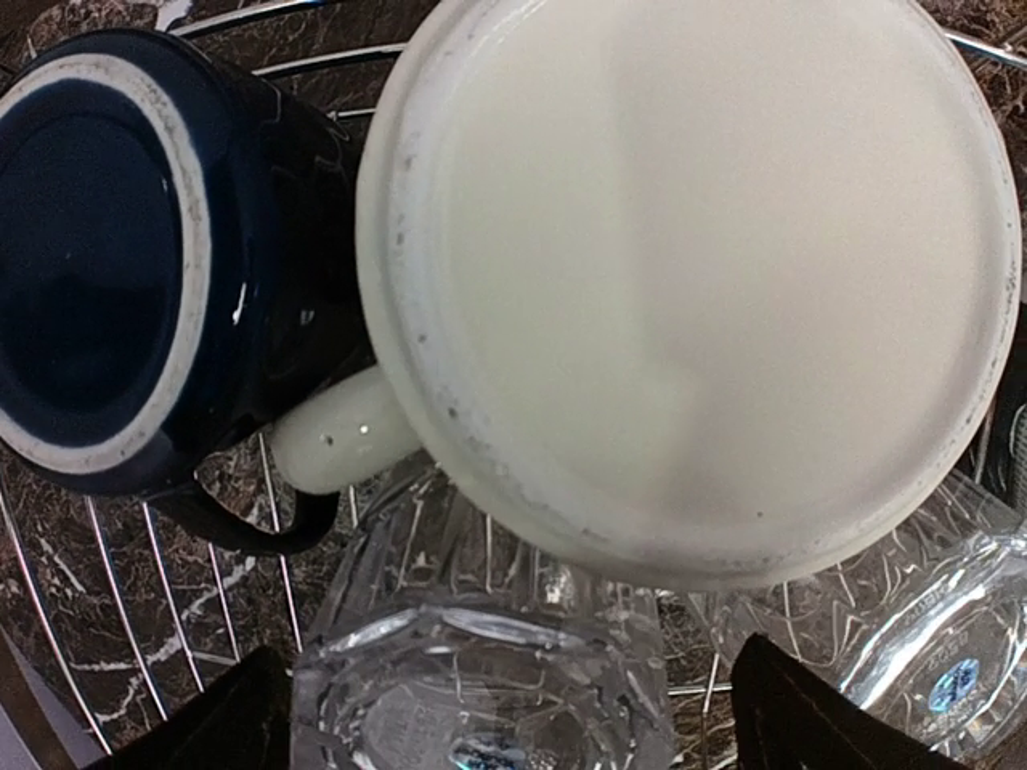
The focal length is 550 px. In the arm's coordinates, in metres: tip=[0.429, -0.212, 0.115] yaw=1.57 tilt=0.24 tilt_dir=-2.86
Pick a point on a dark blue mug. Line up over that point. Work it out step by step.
Dark blue mug: at (180, 300)
Spot straight below the gripper: (513, 678)
Gap right in the image: about -0.042 m
Gap up in the image: about 0.071 m
Image right, in the arm's axes = (cos(yaw), sin(yaw)) = (cos(1.57), sin(1.57)) = (0.001, 1.000)
Image up, in the arm's axes = (-sin(yaw), cos(yaw)) = (-1.000, 0.001)
Move = gap right * image right + gap up * image up = -0.042 * (0.001, 1.000) + 0.071 * (-1.000, 0.001) = (-0.071, -0.042) m
New position = tip + move = (0.429, -0.212) + (-0.071, -0.042) = (0.358, -0.254) m
Length of the move = sqrt((-0.071)^2 + (-0.042)^2) = 0.082 m
Lined up before the move (within 0.02 m)? 0.082 >= 0.02, so no
